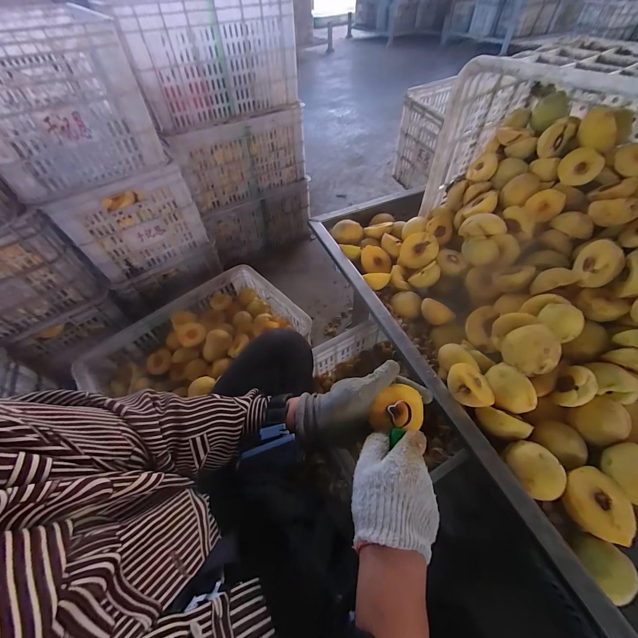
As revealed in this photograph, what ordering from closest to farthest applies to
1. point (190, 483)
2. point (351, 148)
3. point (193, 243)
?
point (190, 483)
point (193, 243)
point (351, 148)

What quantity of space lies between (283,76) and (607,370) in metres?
1.201

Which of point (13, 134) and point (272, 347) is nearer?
point (272, 347)

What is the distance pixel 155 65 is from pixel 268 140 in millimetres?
373

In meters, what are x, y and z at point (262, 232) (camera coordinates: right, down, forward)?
(-0.255, -0.391, 1.267)

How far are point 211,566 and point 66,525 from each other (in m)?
0.125

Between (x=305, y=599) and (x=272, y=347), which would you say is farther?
(x=272, y=347)

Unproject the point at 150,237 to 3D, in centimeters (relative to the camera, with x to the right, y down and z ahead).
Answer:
(-50.4, -24.4, 83.4)

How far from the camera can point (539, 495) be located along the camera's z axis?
353 mm

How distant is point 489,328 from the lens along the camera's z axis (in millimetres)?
487

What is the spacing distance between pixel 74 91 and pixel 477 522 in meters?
1.275

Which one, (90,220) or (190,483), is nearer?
(190,483)

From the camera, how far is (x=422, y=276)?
1.859ft

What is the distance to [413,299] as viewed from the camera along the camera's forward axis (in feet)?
1.865

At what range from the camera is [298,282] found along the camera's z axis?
1.319 meters

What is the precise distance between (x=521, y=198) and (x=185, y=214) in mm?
856

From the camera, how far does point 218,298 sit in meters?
0.883

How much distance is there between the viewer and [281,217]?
1257mm

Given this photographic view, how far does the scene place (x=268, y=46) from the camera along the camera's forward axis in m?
0.901

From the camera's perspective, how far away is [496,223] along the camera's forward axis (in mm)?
530

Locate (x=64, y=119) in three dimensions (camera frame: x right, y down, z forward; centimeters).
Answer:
(-54.0, -42.2, 59.2)

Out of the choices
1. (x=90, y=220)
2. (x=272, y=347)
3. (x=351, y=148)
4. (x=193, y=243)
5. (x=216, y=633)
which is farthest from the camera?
(x=351, y=148)

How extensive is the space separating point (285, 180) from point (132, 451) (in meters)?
1.141
